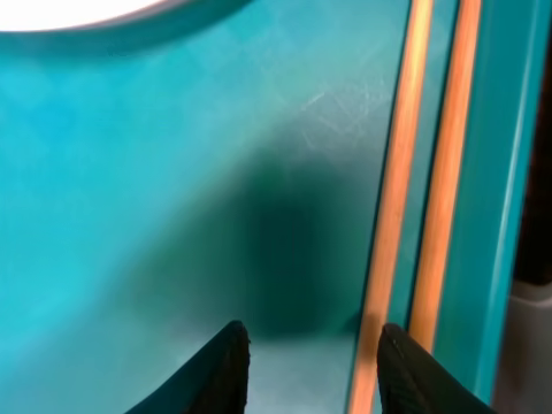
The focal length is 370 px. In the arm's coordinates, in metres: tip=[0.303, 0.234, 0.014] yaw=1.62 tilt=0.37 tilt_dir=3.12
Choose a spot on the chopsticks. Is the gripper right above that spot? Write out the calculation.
Chopsticks: pixel (398, 173)
Where the gripper would land: (309, 314)
Error right in the picture: about 0.026 m
Error up in the picture: about 0.044 m
Picture right, in the arm's axes = (cos(yaw), sin(yaw)) = (cos(1.62), sin(1.62)) = (-0.049, 0.999)
Picture up, in the arm's axes = (-sin(yaw), cos(yaw)) = (-0.999, -0.049)
Move = error right * picture right + error up * picture up = 0.026 * (-0.049, 0.999) + 0.044 * (-0.999, -0.049) = (-0.045, 0.024) m
Target = tip + move = (0.303, 0.234) + (-0.045, 0.024) = (0.258, 0.258) m
Distance to move = sqrt((-0.045)^2 + 0.024^2) = 0.051 m
Lined up (within 0.02 m)? 0.051 >= 0.02, so no
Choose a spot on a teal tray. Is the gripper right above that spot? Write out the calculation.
Teal tray: pixel (121, 173)
Where the gripper would land: (309, 314)
Error right in the picture: about -0.057 m
Error up in the picture: about 0.043 m
Picture right, in the arm's axes = (cos(yaw), sin(yaw)) = (cos(1.62), sin(1.62)) = (-0.049, 0.999)
Picture up, in the arm's axes = (-sin(yaw), cos(yaw)) = (-0.999, -0.049)
Move = error right * picture right + error up * picture up = -0.057 * (-0.049, 0.999) + 0.043 * (-0.999, -0.049) = (-0.040, -0.059) m
Target = tip + move = (0.303, 0.234) + (-0.040, -0.059) = (0.263, 0.175) m
Distance to move = sqrt((-0.040)^2 + (-0.059)^2) = 0.071 m
Lined up (within 0.02 m)? 0.071 >= 0.02, so no
